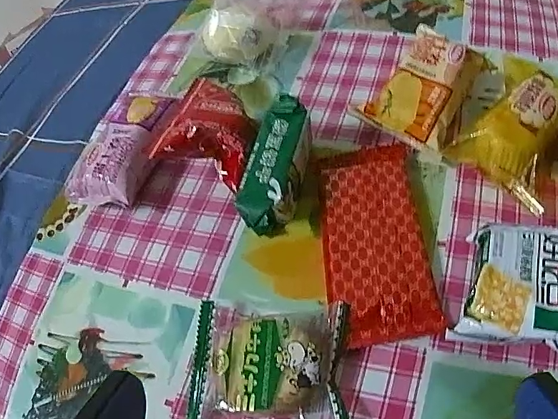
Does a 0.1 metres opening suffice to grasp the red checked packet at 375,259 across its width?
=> yes
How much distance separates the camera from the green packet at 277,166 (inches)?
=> 9.0 inches
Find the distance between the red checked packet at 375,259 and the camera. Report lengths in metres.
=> 0.231 metres
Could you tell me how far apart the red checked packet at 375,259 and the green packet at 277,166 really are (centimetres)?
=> 7.2 centimetres
